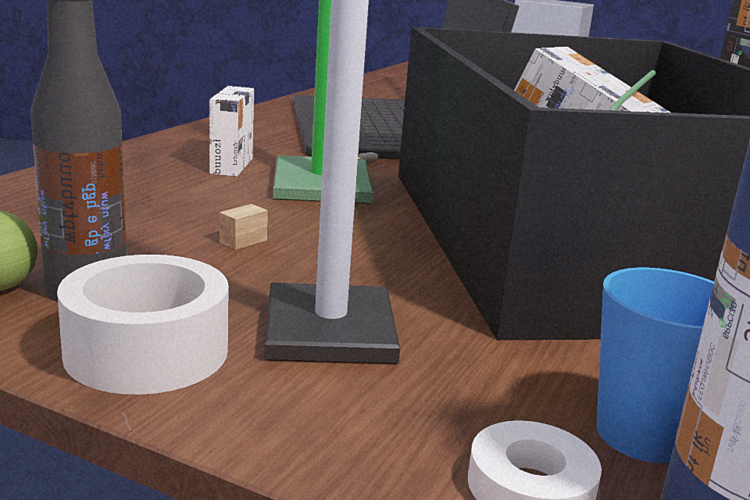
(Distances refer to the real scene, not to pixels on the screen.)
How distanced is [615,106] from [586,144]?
0.229 metres

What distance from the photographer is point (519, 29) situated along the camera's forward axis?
3565 millimetres

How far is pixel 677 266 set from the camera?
1.997ft

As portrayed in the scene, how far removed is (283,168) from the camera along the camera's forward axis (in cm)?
91.7

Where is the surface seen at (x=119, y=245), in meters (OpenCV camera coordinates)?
(-0.188, -0.003, 0.617)

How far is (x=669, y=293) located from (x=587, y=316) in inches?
4.25

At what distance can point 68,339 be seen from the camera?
51.2cm

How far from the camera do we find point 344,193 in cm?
55.4

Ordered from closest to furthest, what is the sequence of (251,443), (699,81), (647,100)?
1. (251,443)
2. (647,100)
3. (699,81)

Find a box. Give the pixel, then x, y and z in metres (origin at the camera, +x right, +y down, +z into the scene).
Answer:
[231, 130], at (-0.155, -0.129, 0.906)

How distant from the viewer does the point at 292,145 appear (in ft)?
3.488

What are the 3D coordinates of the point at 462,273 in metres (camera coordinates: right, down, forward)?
(0.073, 0.020, 0.701)

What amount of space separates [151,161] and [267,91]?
128.86 inches

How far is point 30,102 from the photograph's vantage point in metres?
4.276

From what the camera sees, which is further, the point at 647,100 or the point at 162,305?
the point at 647,100

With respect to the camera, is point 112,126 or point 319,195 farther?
point 319,195

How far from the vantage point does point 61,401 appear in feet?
1.622

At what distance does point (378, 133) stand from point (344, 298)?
1.817ft
